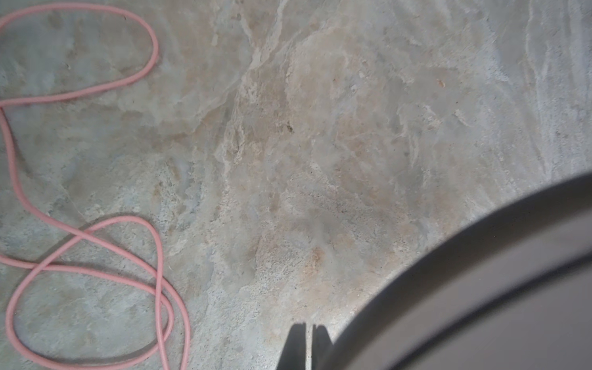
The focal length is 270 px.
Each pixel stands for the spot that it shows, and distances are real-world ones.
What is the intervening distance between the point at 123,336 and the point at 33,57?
223mm

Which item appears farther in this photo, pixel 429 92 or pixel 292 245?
pixel 429 92

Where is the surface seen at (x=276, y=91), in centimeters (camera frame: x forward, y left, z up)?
(25.4, 1.9, 8.3)

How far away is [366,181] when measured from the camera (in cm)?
26.4

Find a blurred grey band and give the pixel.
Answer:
[515, 281]

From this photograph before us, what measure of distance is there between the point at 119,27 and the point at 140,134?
0.089 m

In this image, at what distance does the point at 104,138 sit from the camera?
0.227 m

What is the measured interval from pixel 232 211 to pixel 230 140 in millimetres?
60

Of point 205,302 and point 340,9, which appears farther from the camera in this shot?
point 340,9

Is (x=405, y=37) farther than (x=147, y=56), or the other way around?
(x=405, y=37)

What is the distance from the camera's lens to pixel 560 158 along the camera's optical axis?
0.309 metres

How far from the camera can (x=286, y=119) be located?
0.254m

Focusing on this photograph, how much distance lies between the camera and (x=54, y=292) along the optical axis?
21.4 centimetres

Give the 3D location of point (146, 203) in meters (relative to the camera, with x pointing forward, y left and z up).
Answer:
(0.229, 0.125, -0.014)

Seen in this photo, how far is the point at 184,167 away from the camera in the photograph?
0.236 m

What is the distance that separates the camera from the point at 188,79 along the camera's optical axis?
24.1 cm

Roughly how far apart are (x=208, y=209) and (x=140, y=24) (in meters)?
0.162

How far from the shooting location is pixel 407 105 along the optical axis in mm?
277
